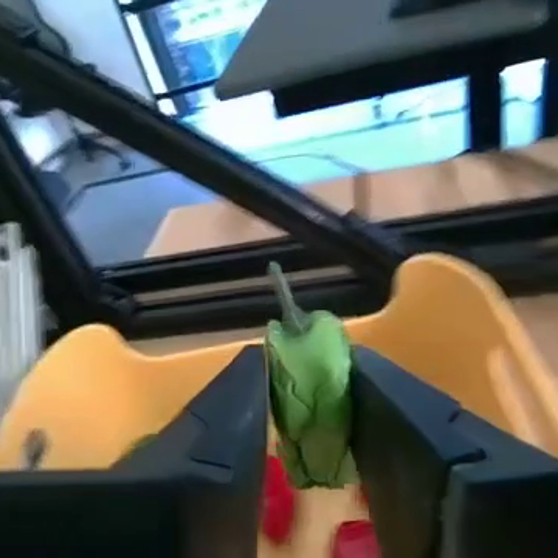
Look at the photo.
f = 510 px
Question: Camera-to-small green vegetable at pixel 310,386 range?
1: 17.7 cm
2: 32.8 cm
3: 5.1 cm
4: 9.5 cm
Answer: 4

